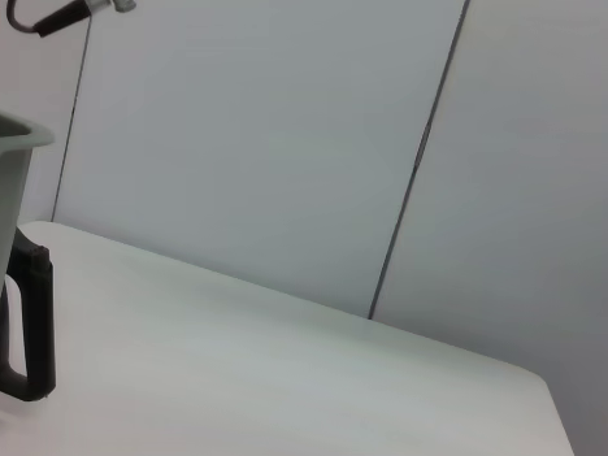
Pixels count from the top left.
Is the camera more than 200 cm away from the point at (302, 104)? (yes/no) no
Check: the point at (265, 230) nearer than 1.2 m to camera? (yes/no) yes
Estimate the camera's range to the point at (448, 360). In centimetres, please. 80.2
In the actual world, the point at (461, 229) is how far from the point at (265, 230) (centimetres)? 21.2
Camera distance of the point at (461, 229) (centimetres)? 85.4
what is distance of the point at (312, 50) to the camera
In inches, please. 33.3
